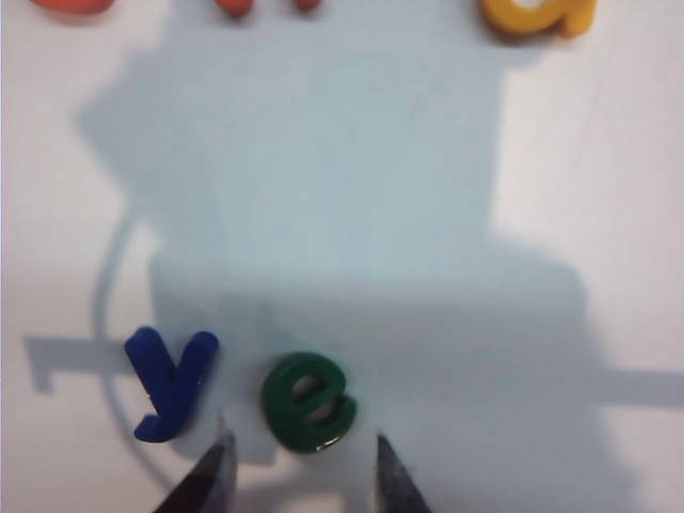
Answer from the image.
the yellow letter at (573, 15) vertical misalignment, end effector frame:
Up: 2.8 in.
the yellow letter at (573, 15) side-to-side offset from the fingertips:
Right: 2.0 in.
TCP approach offset of the yellow letter at (573, 15):
1.7 in.
